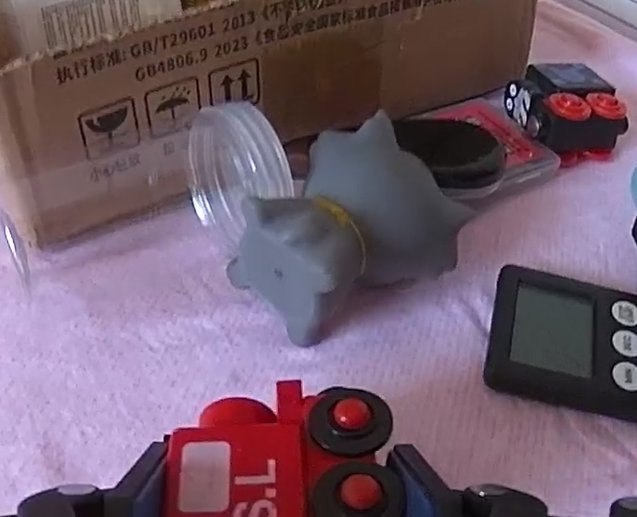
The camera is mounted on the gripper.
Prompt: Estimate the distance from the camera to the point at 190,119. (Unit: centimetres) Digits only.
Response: 24.1

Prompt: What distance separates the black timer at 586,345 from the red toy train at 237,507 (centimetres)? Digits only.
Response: 13.3

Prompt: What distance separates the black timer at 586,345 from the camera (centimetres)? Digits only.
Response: 20.7

